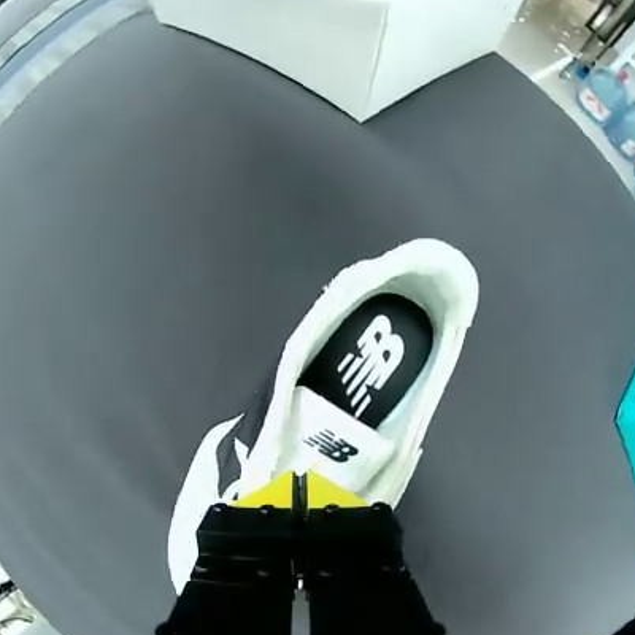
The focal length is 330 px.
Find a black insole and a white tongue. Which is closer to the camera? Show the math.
Black insole: at (375, 354), depth ≈ 20.0 cm
White tongue: at (329, 442), depth ≈ 14.9 cm
Comparison: 14.9 < 20.0
Closer to the camera: white tongue
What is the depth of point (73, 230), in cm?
25.3
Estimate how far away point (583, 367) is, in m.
0.242
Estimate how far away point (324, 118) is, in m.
0.256
